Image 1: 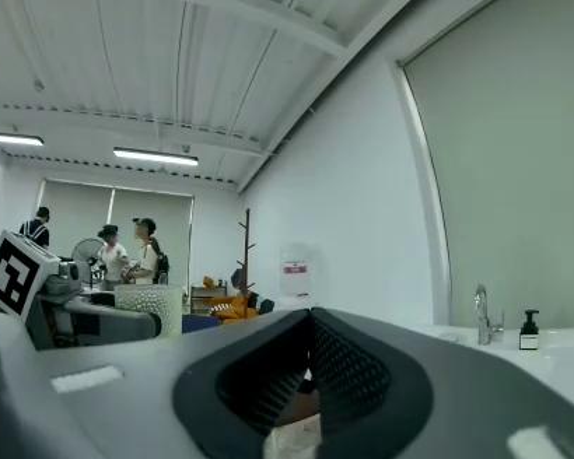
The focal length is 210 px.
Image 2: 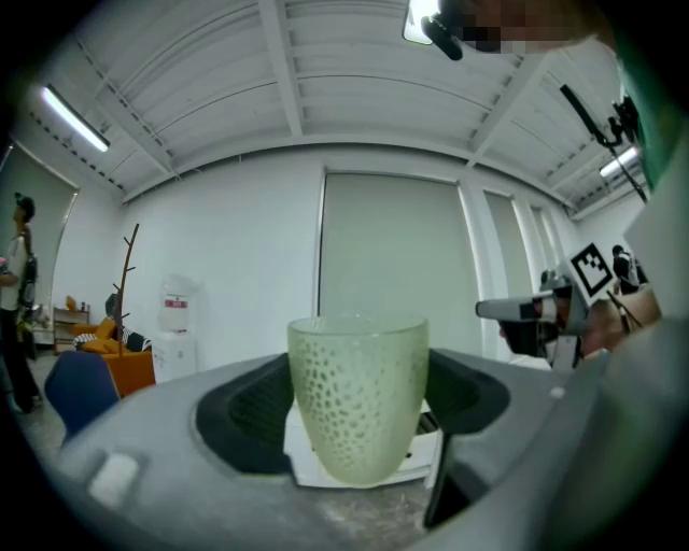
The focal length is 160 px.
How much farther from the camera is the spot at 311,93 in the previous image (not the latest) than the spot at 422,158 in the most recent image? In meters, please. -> 0.32 meters.
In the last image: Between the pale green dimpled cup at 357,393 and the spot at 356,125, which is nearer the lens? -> The pale green dimpled cup at 357,393.
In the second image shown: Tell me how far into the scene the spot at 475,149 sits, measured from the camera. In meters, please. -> 1.54 meters.
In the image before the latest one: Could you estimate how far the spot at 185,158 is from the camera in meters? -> 3.54 meters.
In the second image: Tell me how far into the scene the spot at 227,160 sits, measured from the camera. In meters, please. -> 1.84 meters.
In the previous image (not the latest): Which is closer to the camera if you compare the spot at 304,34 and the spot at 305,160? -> The spot at 304,34.
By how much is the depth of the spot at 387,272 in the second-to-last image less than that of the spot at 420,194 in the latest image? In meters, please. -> 0.45 meters.
